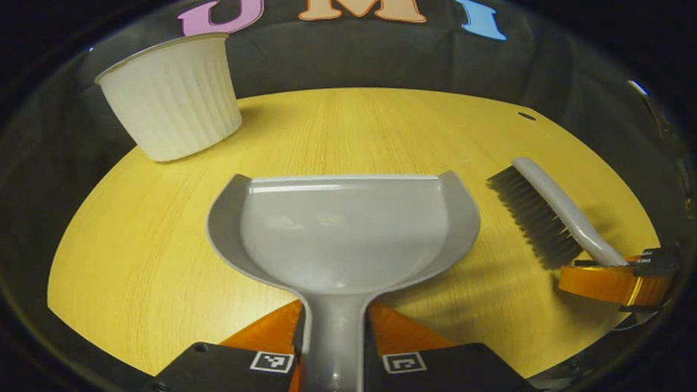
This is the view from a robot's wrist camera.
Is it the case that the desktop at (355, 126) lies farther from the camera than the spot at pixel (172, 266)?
yes
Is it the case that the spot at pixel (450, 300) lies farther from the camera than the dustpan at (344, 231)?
no
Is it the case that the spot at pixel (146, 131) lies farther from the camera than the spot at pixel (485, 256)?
yes
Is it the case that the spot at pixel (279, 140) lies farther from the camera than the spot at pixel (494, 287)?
yes
